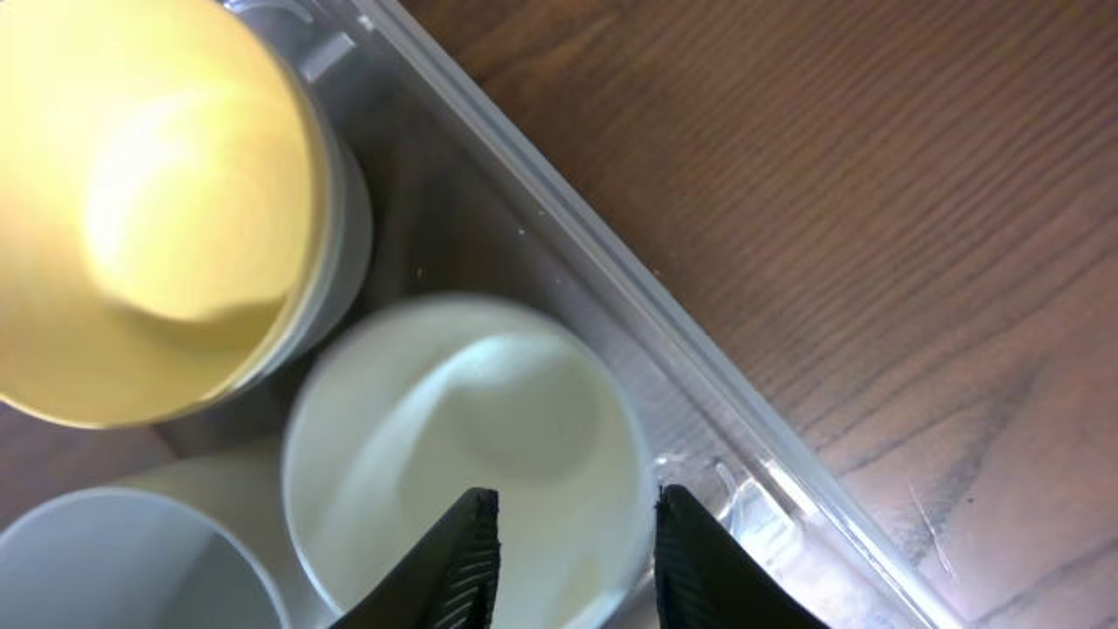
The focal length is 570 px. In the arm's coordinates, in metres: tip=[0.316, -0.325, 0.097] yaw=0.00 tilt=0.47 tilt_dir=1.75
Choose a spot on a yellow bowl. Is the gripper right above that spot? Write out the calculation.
Yellow bowl: pixel (165, 159)
Where the gripper would land: (586, 415)
Error right in the image ≈ -0.144 m
Error up in the image ≈ 0.086 m
Image right, in the arm's axes = (cos(yaw), sin(yaw)) = (cos(0.00), sin(0.00)) = (1.000, 0.000)
Image up, in the arm's axes = (-sin(yaw), cos(yaw)) = (0.000, 1.000)
Move = error right · image right + error up · image up = -0.144 · (1.000, 0.000) + 0.086 · (0.000, 1.000) = (-0.144, 0.086) m
New position = tip + move = (0.316, -0.325) + (-0.144, 0.086) = (0.172, -0.239) m
Length of the move = √((-0.144)² + 0.086²) = 0.168 m
Lined up (within 0.02 m)? 0.168 ≥ 0.02, so no
